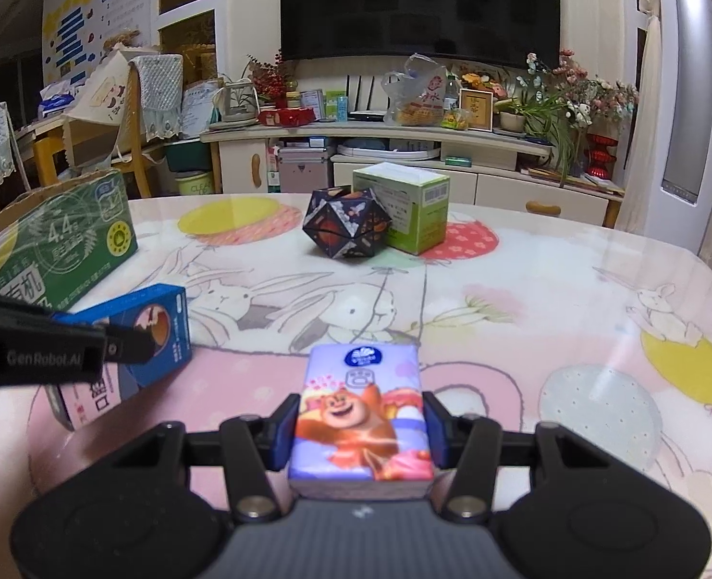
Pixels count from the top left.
depth of the surface at 500,182 relative to the surface at 364,357, how much more Answer: 100.5 cm
depth of the surface at 377,132 relative to the cartoon packet at 362,413, how much more Answer: 107.9 cm
depth of the surface at 606,208 relative to the surface at 521,460, how much more Answer: 98.3 cm
Range to the surface at 264,216? Answer: 41.2 cm
Depth reading at the surface at 661,309? Answer: 24.5 cm
distance the surface at 661,309 and the cartoon packet at 362,413 Answer: 31.7 cm
